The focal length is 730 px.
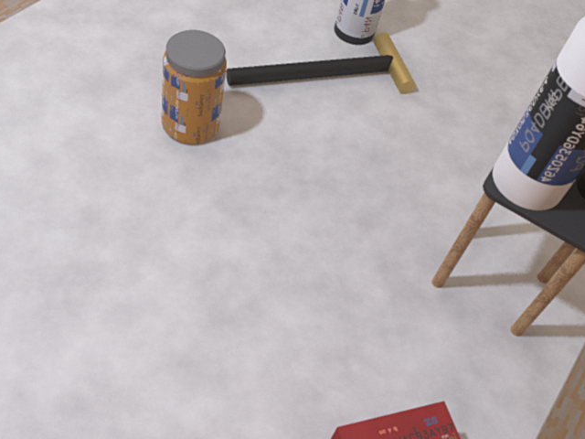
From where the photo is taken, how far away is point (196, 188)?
92.9 cm

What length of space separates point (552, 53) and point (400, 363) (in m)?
0.667

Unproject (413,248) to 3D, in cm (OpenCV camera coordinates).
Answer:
(15.4, 3.7, 92.9)

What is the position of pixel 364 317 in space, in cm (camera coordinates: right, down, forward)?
(8.4, 11.5, 85.6)

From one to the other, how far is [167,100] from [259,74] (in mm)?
173

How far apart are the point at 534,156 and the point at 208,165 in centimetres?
42.7

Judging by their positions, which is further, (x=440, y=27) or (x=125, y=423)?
(x=440, y=27)

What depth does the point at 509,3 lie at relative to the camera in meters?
1.287

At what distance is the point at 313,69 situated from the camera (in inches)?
42.01

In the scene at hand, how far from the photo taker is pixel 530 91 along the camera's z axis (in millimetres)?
1153

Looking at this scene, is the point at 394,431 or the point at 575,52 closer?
the point at 575,52

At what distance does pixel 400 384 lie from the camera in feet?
2.666

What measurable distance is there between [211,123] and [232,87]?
0.389 ft

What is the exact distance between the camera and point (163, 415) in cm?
74.8

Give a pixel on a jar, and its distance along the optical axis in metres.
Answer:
[193,86], 0.884 metres

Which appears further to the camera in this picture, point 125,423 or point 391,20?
point 391,20

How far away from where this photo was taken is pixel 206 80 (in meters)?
0.883

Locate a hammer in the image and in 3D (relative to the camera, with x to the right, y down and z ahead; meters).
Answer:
(331, 68), at (0.057, -0.223, 1.076)

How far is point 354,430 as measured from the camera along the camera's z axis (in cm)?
69.2
